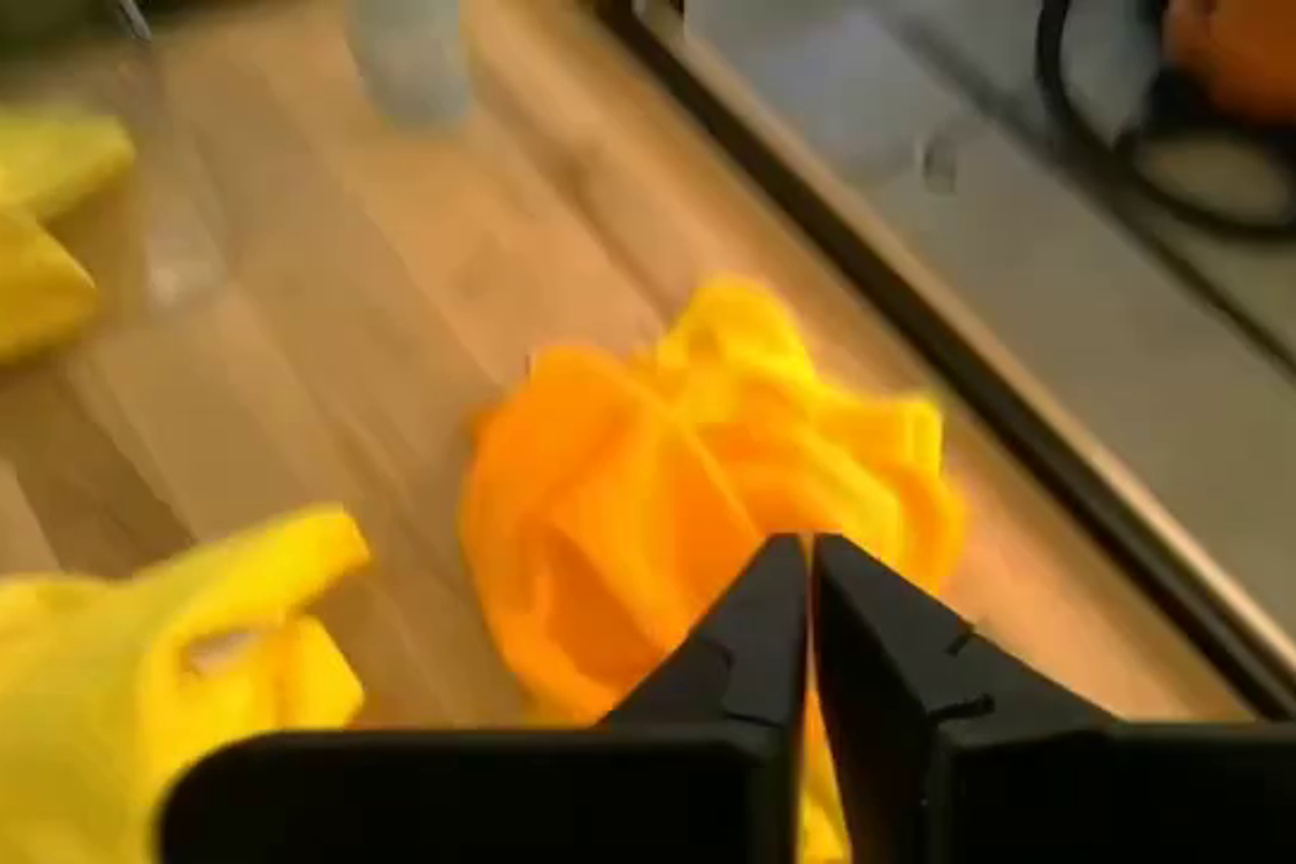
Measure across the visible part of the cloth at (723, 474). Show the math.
True span ~ 19.6 cm
Endpoints: (471, 570), (922, 399)
Apparent span = sqrt((922 - 471)**2 + (570 - 399)**2) = 482 px
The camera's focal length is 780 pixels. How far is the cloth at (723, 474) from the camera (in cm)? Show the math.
Distance from the camera = focal length * true span / apparent span = 780 * 19.6 / 482 = 31.7 cm
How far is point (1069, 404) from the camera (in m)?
1.51
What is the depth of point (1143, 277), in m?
1.71
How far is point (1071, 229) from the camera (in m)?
1.74
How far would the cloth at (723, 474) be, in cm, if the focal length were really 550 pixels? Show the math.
Distance from the camera = focal length * true span / apparent span = 550 * 19.6 / 482 = 22.4 cm
